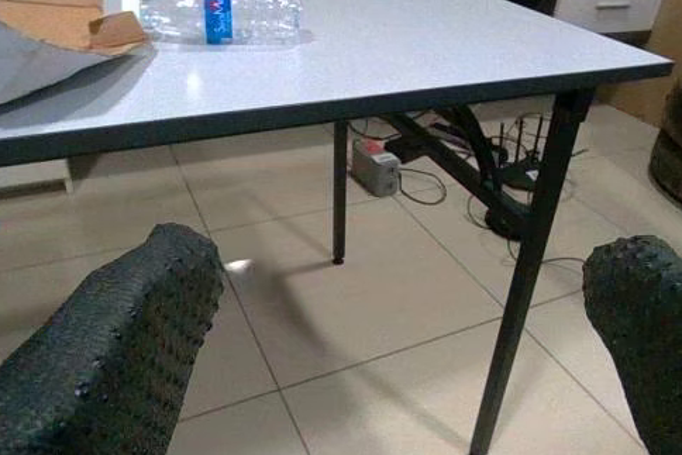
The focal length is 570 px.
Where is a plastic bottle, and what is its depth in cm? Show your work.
Position in the image: (217, 14)
Edges: (134, 11), (299, 16)
Apparent size = sqrt((299 - 134)^2 + (16 - 11)^2) = 165 px
Physical size: about 14.3 cm
Distance = focal length * physical size / apparent size = 570 * 14.3 / 165 = 49.4 cm
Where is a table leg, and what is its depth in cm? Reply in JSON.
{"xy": [523, 269], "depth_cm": 73.8}
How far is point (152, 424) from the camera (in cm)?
7.6
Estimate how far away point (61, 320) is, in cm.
6.8
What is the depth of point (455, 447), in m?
0.972
